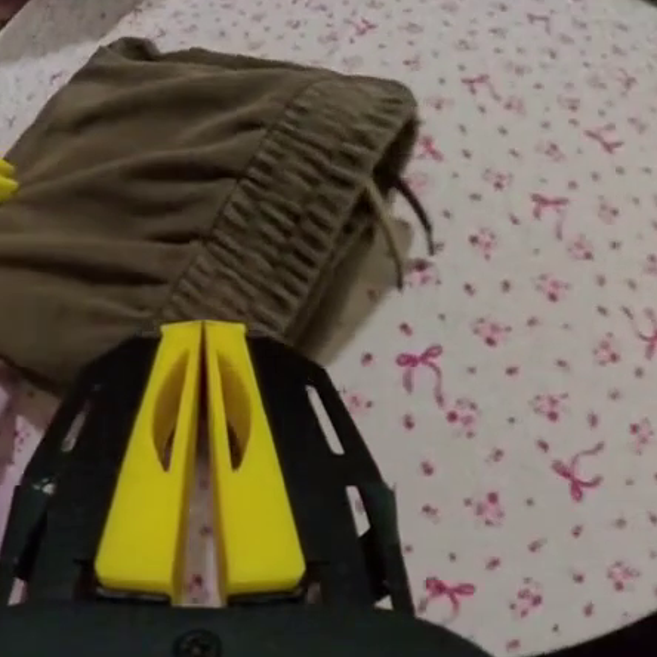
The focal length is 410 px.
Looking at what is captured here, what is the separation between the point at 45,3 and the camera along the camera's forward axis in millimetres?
540

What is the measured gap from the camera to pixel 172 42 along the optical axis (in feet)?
1.264

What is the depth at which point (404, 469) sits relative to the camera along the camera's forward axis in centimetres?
22.2

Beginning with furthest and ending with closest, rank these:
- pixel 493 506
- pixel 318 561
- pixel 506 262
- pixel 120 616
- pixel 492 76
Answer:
1. pixel 492 76
2. pixel 506 262
3. pixel 493 506
4. pixel 318 561
5. pixel 120 616

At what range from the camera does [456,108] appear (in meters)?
0.301

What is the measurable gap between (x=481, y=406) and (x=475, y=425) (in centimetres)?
1.1

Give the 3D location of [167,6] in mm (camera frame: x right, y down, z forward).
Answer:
(-178, -432, 424)

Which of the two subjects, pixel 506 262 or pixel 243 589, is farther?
pixel 506 262

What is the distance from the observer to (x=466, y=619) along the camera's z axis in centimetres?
19.1

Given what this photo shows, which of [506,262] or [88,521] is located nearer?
[88,521]

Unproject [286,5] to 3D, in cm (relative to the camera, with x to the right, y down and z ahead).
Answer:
(-2.0, -35.5, 38.1)

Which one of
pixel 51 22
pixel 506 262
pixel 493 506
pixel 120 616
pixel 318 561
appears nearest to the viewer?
pixel 120 616

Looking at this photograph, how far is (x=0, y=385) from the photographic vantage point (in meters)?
0.242

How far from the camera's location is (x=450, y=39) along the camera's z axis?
332mm

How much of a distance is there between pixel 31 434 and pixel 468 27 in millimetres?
514

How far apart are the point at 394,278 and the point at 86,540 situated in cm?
22.9

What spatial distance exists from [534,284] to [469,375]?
0.236 ft

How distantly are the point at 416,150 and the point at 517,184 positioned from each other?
75 mm

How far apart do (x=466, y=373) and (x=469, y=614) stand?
13.1 centimetres

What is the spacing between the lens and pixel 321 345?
0.250 metres

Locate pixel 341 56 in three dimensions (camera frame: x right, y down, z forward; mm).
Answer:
(26, -242, 336)

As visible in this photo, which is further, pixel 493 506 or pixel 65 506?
pixel 493 506

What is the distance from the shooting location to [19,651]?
0.107 ft
